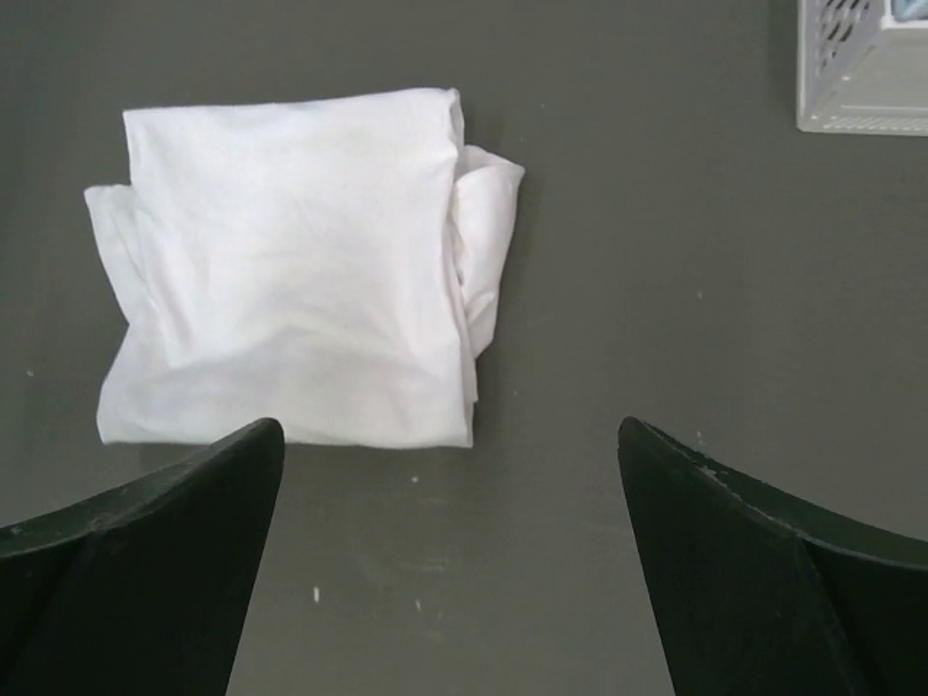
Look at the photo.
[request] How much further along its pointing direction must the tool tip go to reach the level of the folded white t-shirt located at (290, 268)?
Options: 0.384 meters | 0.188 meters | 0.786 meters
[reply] 0.188 meters
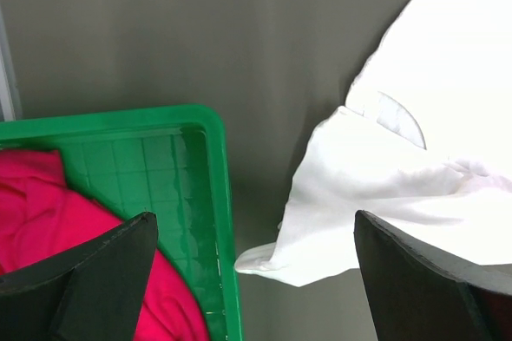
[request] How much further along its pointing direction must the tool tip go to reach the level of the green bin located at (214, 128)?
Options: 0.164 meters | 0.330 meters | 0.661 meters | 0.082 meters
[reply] 0.082 meters
